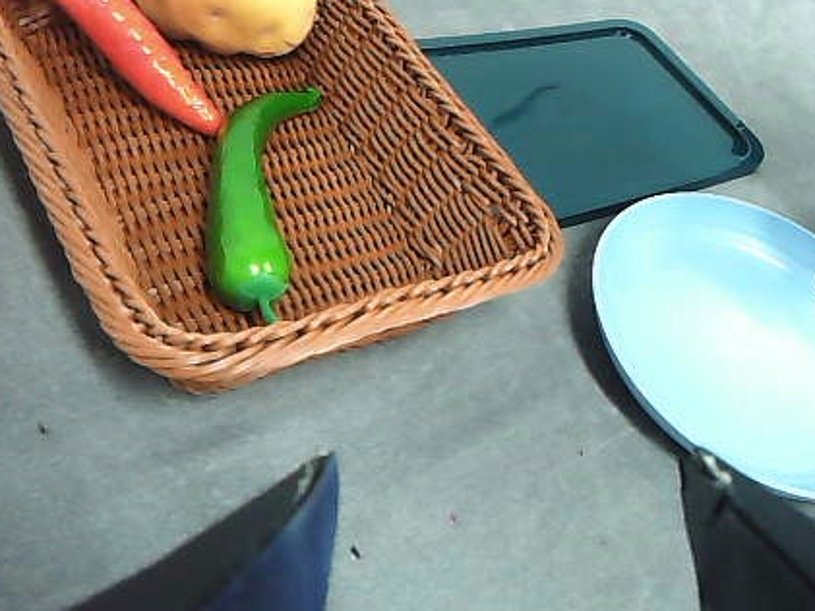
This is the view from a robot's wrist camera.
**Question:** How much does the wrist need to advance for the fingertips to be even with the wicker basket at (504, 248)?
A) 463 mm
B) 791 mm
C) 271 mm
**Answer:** C

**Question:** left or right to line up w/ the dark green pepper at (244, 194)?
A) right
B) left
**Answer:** B

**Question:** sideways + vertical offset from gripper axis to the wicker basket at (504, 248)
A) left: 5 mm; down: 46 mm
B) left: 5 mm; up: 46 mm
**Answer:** A

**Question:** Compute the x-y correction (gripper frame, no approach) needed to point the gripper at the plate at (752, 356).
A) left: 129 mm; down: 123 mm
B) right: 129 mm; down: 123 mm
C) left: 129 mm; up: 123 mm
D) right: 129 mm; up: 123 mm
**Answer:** B

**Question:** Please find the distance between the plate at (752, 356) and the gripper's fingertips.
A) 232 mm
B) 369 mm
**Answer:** B

